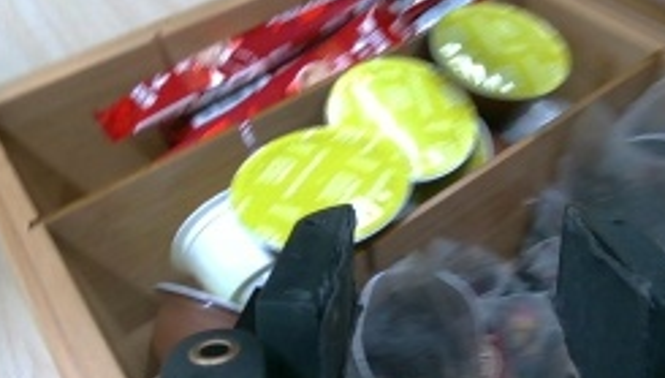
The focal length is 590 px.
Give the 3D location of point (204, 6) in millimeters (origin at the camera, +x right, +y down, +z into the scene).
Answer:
(-52, -77, 260)

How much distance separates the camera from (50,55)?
0.384m

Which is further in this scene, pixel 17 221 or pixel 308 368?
pixel 17 221

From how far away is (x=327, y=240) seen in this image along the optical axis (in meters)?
0.086

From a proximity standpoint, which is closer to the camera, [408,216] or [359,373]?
[359,373]

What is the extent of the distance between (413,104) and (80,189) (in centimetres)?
14.8

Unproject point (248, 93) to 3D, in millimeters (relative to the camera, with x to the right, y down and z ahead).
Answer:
(-30, -35, 228)

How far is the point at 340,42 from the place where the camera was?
230 millimetres

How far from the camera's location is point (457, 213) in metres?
0.181

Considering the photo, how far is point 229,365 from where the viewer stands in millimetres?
67

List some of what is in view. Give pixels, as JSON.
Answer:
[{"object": "clear tea sachet", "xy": [443, 349]}]

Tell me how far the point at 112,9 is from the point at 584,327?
1.318 ft

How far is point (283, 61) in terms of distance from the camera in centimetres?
23.3

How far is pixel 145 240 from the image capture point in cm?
20.7

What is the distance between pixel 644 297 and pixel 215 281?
0.153 meters

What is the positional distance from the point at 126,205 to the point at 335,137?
6.9 cm

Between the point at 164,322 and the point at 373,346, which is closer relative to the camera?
the point at 373,346

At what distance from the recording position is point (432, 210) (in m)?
0.171
